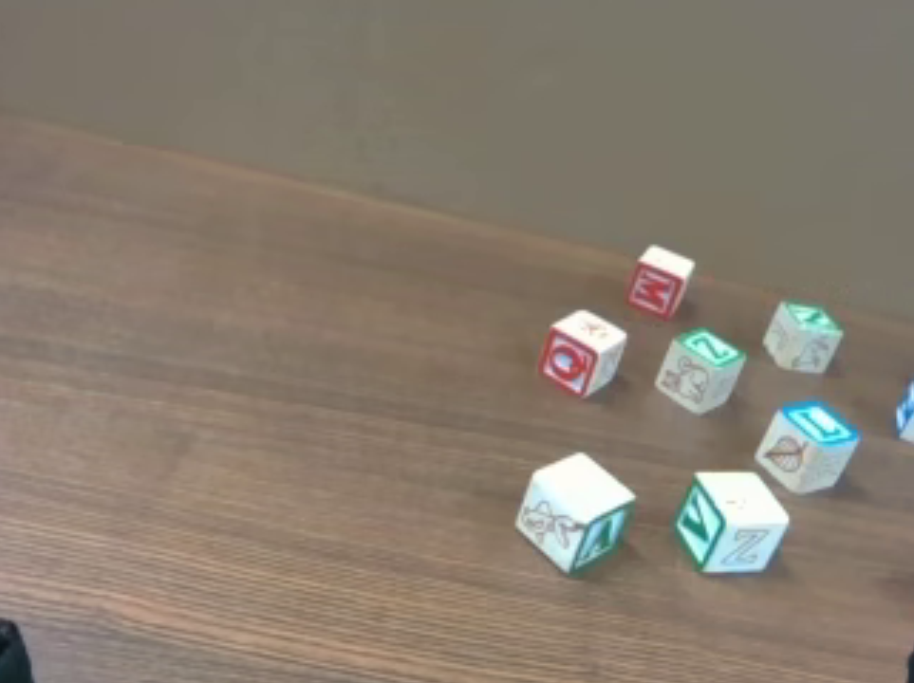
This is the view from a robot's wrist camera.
Give your best guess for how wide the red-lettered cube at pixel (x=585, y=342) is. Don't use digits.
Four centimetres.
Give the depth of the small wooden cube at pixel (x=579, y=499) relative to the camera. Don't use digits.
Thirty-five centimetres.
Ignore everything else; how wide is the small wooden cube at pixel (x=579, y=499)? Don't use digits.
Four centimetres.
What's the spatial distance between the small wooden cube at pixel (x=579, y=499) and the red-lettered cube at pixel (x=585, y=342)? Don't use digits.
Twelve centimetres.
